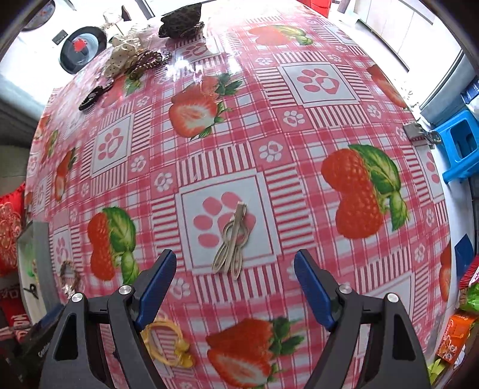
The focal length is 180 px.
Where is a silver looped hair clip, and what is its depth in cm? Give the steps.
Location: (233, 242)
Endpoints: (224, 273), (246, 204)
Size in the image = sqrt((246 - 224)**2 + (273 - 204)**2) = 72 px
Physical size ~ 5.5 cm
Distance from the camera = focal length * physical size / size in the image = 180 * 5.5 / 72 = 13.8 cm
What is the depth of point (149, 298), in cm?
7.0
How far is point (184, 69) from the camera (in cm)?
18.6
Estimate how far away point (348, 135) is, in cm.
13.5
